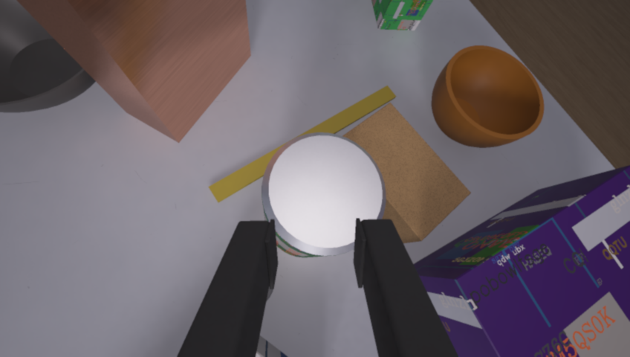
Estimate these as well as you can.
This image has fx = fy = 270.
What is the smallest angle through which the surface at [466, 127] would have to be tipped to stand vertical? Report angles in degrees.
about 2 deg

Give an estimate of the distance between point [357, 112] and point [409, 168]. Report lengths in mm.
about 90 millimeters

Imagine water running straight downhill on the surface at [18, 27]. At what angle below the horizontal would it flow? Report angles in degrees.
about 41 deg

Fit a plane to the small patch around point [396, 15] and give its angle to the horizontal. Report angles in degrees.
about 90 deg

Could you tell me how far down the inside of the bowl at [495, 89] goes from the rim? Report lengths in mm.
about 55 millimeters

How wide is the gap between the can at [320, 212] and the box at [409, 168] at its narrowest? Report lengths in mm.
about 22 millimeters

